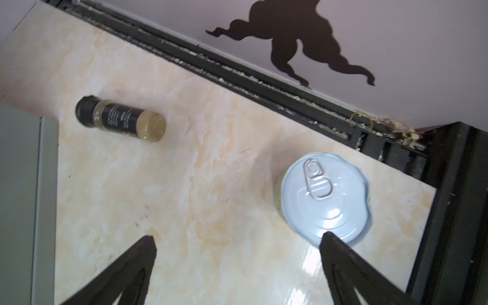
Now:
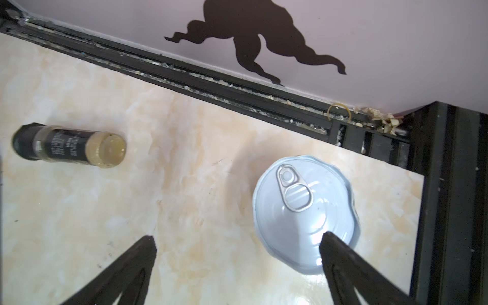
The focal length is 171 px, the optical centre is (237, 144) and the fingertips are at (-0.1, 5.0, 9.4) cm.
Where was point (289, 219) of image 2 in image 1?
[311, 205]
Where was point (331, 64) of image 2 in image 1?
[361, 74]
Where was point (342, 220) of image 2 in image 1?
[357, 213]
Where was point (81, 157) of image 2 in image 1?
[132, 130]
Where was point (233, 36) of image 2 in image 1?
[272, 37]
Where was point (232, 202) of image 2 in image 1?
[255, 187]
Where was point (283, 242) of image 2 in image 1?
[304, 222]
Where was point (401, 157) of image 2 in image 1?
[417, 169]
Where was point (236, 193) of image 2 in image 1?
[260, 179]
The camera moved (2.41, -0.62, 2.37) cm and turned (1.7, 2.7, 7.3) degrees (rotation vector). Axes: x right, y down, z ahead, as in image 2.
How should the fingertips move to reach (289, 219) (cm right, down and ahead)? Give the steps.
Same point in image 1: (311, 205)
Lens distortion: small
With the camera's turn undone = (311, 205) rotated by (-1.7, -2.7, -7.3) degrees = (310, 200)
Shift in x = 310 − 289 = 21 px
Pixels from centre = 310 − 237 = 73 px
Depth = (focal length × move right − pixels from centre × move ahead) / shift = (171 × 2.41 − 73 × 2.37) / 21 = (412.11 − 173.01) / 21 = 239.1 / 21 = 11.4 cm
Right of the camera ≈ 3.5 cm
Down from the camera ≈ 4.7 cm
Offset = (right, down, depth) − fingertips = (3.5, 4.7, 11.4) − (-0.1, 5.0, 9.4) = (3.6, -0.3, 2.0) cm
Between the fingers? no
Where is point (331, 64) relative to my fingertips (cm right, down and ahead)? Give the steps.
Same point in image 1: (361, 74)
Lens distortion: small
With the camera's turn undone = (361, 74) rotated by (-1.7, -2.7, -7.3) degrees = (339, 68)
Shift in x = 339 − 331 = 8 px, too small to triangulate
Depth by eye ≈ 19.4 cm
Right of the camera ≈ 10.7 cm
Down from the camera ≈ -8.5 cm
Offset = (right, down, depth) − fingertips = (10.7, -8.5, 19.4) − (-0.1, 5.0, 9.4) = (10.8, -13.5, 10.0) cm
Between the fingers? no
